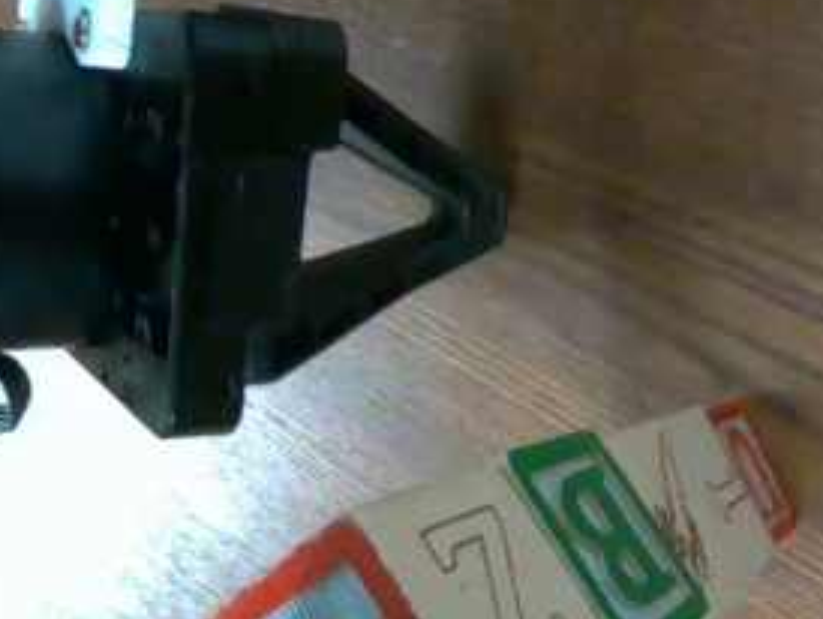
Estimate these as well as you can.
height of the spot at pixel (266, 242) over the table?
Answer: It's 10.2 cm up.
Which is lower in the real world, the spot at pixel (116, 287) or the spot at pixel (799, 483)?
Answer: The spot at pixel (799, 483) is lower.
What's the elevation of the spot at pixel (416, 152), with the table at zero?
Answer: Its height is 4.0 cm.
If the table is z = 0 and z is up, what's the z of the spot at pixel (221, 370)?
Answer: Its height is 10.7 cm.
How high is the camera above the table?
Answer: It's 22.6 cm up.
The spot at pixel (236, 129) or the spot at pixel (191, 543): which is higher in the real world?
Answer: The spot at pixel (236, 129) is higher.
